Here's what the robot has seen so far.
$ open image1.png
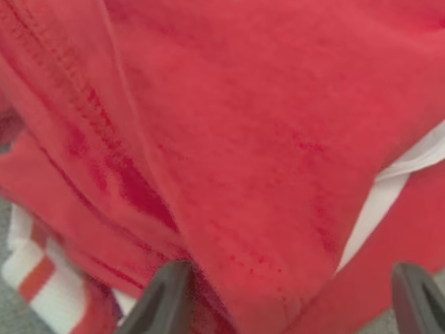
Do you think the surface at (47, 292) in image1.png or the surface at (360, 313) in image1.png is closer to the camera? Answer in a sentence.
The surface at (47, 292) in image1.png is the nearer one.

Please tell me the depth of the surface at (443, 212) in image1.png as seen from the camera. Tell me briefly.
About 163 millimetres from the camera.

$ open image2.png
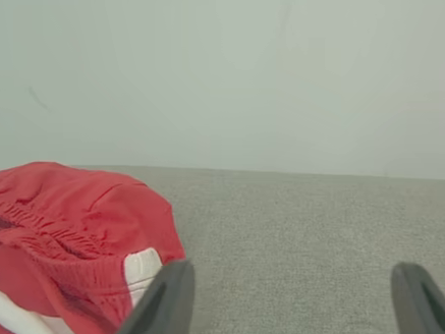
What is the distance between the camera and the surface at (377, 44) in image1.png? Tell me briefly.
Somewhere near 140 millimetres.

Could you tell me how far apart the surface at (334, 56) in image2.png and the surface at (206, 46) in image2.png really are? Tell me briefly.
Roughly 157 millimetres.

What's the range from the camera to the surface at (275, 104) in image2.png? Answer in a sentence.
Its depth is about 660 millimetres.

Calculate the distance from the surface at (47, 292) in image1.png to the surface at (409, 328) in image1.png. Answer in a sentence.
They're about 73 millimetres apart.

